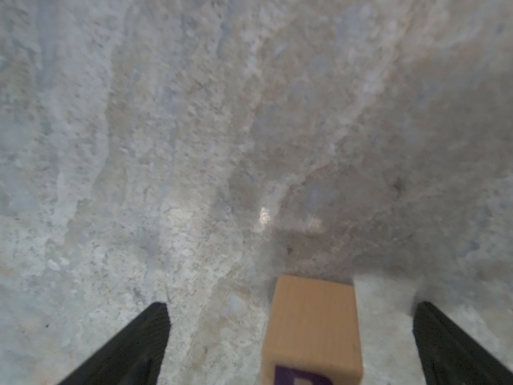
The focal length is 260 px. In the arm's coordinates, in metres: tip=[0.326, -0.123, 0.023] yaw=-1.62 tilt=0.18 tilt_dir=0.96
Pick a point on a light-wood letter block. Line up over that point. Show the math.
Light-wood letter block: at (312, 326)
Spot straight below the gripper: (293, 311)
Gap right in the image: about 0.008 m
Gap up in the image: about 0.007 m (measured in the arm's xy plane; from this camera angle, the point appears below the landing spot)
Image right, in the arm's axes = (cos(yaw), sin(yaw)) = (cos(-1.62), sin(-1.62)) = (-0.049, -0.999)
Image up, in the arm's axes = (-sin(yaw), cos(yaw)) = (0.999, -0.049)
Move = gap right * image right + gap up * image up = 0.008 * (-0.049, -0.999) + 0.007 * (0.999, -0.049) = (0.007, -0.008) m
New position = tip + move = (0.326, -0.123) + (0.007, -0.008) = (0.333, -0.131) m
Distance to move = sqrt(0.007^2 + (-0.008)^2) = 0.011 m
Lined up before moving (within 0.02 m)? 0.011 < 0.02, so yes
